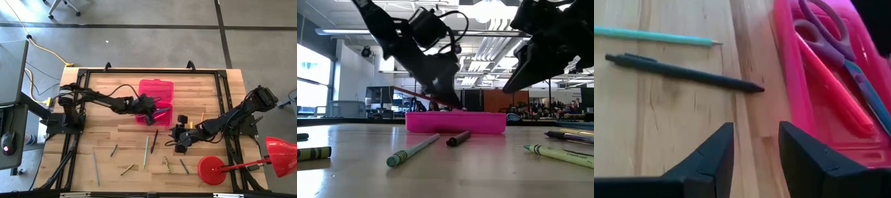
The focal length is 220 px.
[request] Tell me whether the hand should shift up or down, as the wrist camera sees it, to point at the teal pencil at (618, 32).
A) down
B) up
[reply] B) up
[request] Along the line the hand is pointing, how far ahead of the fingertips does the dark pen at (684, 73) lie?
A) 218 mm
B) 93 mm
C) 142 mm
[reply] B) 93 mm
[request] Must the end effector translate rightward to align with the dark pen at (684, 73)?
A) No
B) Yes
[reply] A) No
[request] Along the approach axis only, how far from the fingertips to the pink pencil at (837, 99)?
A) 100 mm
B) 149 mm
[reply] A) 100 mm
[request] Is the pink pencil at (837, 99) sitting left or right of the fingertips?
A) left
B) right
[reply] B) right
